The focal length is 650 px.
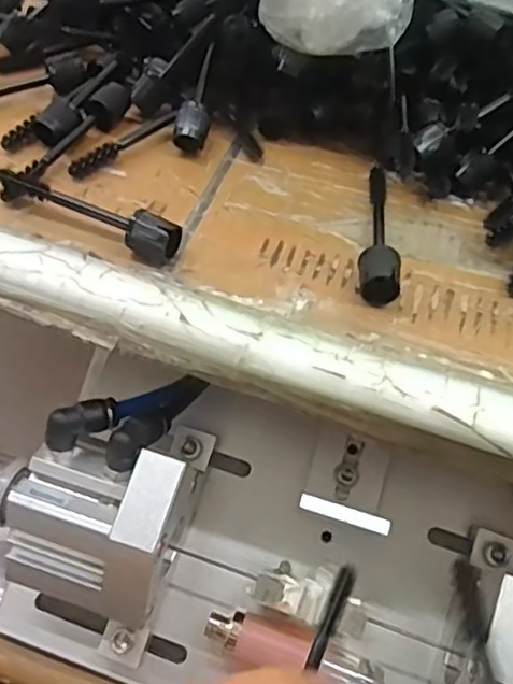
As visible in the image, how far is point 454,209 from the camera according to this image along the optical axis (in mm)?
313

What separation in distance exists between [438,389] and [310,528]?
125mm

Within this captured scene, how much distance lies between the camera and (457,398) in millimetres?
228

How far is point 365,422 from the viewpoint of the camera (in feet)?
0.785

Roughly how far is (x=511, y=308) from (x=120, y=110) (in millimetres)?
216

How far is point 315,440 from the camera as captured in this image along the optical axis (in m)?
0.331

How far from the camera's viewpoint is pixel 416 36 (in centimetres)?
34.1

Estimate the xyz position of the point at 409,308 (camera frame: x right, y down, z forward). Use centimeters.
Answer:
(6.4, -1.4, 27.2)

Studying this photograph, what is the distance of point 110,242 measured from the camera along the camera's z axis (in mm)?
287

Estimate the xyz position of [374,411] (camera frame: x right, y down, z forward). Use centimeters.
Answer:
(4.2, 2.5, 23.3)

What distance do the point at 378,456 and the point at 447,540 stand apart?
52mm

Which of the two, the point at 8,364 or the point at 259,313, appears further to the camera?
the point at 8,364

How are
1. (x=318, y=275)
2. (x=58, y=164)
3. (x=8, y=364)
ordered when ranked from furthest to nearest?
1. (x=8, y=364)
2. (x=58, y=164)
3. (x=318, y=275)

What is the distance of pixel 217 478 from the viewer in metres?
0.332

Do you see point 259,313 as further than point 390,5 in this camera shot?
No

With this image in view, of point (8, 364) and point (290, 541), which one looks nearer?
point (290, 541)

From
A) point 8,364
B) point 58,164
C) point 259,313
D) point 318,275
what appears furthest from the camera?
point 8,364

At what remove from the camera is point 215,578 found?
319mm

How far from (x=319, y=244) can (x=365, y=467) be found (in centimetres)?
11.3

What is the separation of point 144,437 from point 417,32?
0.251m

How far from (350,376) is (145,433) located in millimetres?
94

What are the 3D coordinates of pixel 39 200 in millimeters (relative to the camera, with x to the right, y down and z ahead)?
(-97, -63, 293)

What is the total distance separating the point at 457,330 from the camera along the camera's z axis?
266mm
